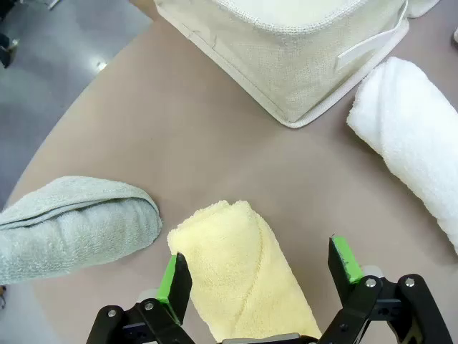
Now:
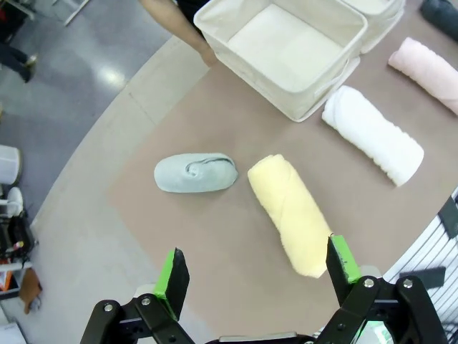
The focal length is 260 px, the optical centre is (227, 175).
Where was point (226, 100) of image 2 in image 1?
[161, 81]
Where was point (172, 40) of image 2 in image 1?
hidden
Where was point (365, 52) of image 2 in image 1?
[416, 16]
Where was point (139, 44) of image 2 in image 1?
[118, 28]
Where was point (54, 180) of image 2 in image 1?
[21, 175]
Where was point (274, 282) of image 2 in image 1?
out of view
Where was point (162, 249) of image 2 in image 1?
[63, 315]
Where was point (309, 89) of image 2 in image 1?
[331, 38]
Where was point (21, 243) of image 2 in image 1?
out of view
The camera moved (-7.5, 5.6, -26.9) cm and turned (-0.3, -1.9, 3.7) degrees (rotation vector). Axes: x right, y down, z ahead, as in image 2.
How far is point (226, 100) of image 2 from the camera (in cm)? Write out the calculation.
In image 1: (161, 81)
Lens distortion: too large to triangulate
Depth by eye ≈ 56.3 cm
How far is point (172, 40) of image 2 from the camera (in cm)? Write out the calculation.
In image 1: hidden, so can't triangulate
Depth by eye ≈ 167.9 cm
